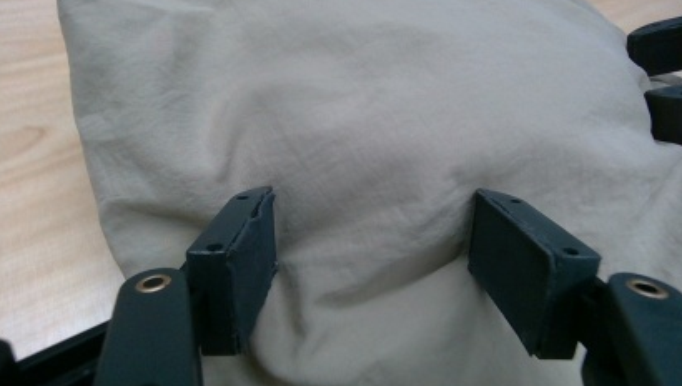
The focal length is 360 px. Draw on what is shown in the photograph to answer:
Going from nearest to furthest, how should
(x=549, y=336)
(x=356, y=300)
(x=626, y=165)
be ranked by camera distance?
(x=549, y=336) → (x=356, y=300) → (x=626, y=165)

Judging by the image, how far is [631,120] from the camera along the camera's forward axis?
0.126m

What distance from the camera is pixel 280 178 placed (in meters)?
0.095

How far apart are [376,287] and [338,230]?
1.7 cm

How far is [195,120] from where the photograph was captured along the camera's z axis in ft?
0.345

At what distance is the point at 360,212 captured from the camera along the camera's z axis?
9.3 centimetres

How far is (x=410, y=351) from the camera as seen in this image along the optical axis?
0.081 metres

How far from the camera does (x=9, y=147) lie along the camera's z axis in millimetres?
134

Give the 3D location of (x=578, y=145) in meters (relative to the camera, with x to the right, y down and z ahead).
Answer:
(0.070, -0.014, 0.107)

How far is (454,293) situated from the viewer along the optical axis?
0.292 feet

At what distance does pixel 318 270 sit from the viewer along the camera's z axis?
3.46 inches

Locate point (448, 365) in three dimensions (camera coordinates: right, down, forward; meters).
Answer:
(0.024, 0.039, 0.082)

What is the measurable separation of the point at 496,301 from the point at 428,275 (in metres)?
0.017

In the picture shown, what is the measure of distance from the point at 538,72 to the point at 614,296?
89mm

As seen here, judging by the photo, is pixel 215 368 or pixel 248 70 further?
pixel 248 70

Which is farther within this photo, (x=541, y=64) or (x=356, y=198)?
(x=541, y=64)

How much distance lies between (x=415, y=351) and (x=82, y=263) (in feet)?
0.338
